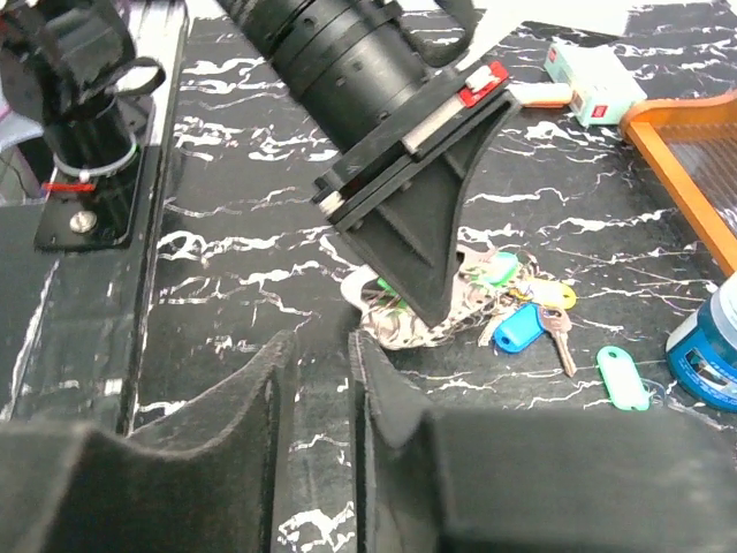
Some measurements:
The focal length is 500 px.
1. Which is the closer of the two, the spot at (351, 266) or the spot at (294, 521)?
The spot at (294, 521)
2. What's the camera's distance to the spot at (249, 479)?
Roughly 98 millimetres
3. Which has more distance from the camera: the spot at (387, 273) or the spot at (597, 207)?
The spot at (597, 207)
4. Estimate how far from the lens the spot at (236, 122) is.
Roughly 473 millimetres
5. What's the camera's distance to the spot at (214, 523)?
Roughly 73 millimetres
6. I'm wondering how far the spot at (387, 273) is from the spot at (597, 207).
Roughly 257 millimetres
